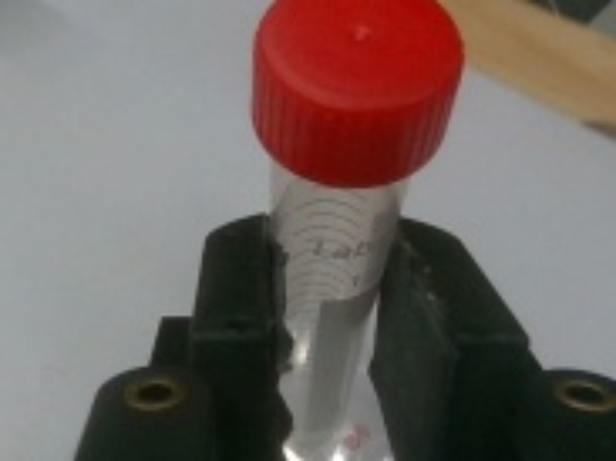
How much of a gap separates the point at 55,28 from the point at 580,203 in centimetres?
23.6

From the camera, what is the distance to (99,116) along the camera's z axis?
0.293m

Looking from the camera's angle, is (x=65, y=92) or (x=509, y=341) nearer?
(x=509, y=341)

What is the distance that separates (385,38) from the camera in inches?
2.58

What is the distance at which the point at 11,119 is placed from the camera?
0.288 metres

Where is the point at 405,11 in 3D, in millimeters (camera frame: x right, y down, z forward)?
(9, -20, 68)

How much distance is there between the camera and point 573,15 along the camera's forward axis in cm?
144.7

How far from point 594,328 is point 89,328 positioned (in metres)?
0.166

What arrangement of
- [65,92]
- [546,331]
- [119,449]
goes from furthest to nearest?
1. [65,92]
2. [546,331]
3. [119,449]

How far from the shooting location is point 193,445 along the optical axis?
63 mm

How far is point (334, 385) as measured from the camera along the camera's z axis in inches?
4.40

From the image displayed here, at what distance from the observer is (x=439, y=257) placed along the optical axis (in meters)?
0.090

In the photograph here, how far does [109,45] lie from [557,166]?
0.646 feet

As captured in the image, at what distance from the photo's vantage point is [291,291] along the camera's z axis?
0.304 feet

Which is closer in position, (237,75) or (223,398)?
(223,398)

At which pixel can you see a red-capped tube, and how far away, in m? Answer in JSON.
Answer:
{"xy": [345, 196], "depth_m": 0.076}

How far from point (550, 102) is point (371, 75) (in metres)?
0.311

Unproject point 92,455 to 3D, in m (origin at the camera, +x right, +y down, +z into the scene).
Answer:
(-0.019, 0.020, 0.062)
